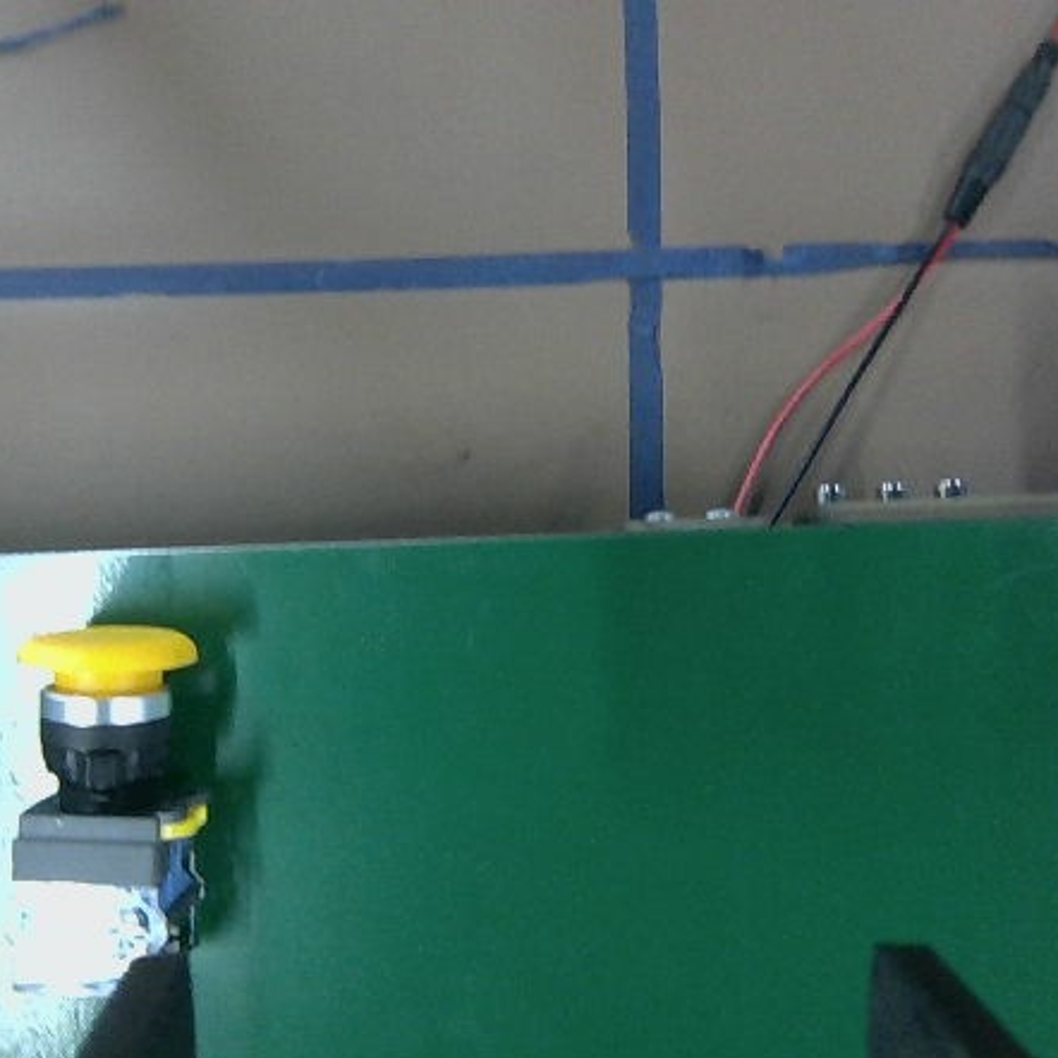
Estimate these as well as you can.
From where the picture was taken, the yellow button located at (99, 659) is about 25.7 centimetres away.
